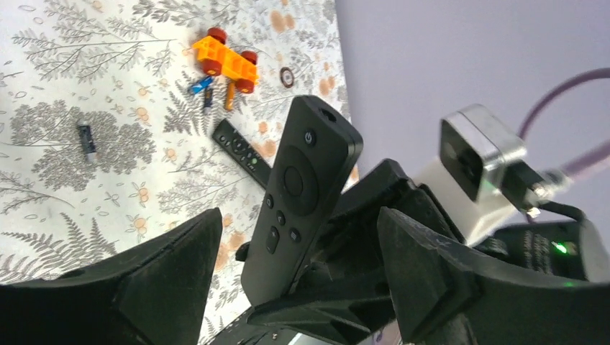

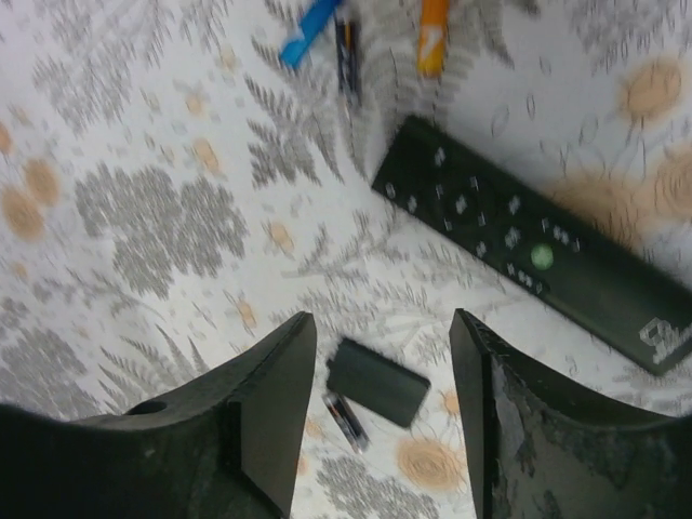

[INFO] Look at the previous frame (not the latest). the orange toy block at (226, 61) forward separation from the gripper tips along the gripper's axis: 33.5 cm
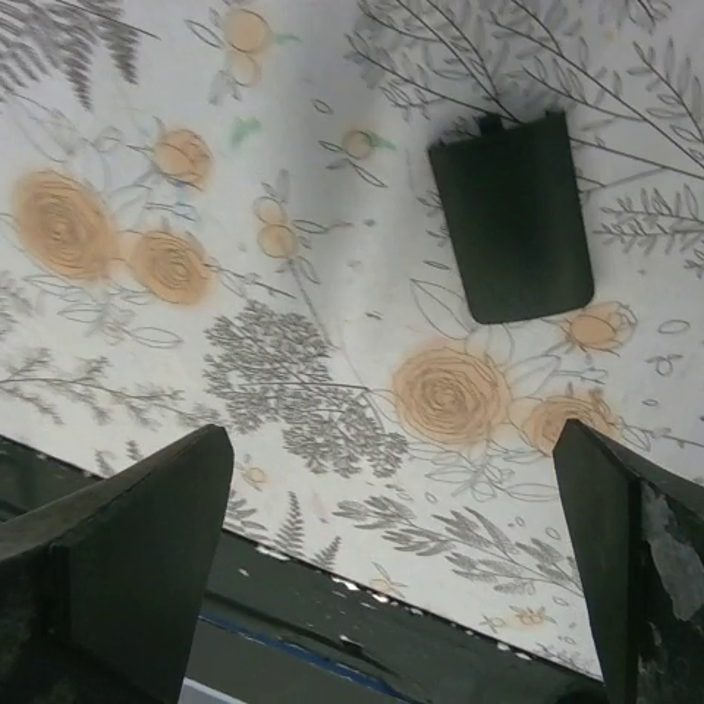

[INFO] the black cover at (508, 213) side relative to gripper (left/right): Right
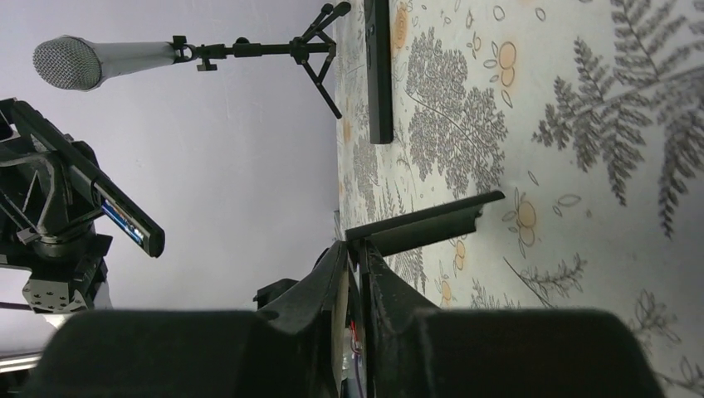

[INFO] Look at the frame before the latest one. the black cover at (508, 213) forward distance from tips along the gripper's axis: 6.4 cm
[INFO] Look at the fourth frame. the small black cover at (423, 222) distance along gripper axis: 1.0 cm
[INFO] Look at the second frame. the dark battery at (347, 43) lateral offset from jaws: Left by 1.5 cm
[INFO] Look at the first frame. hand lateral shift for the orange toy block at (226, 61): Left by 11.4 cm
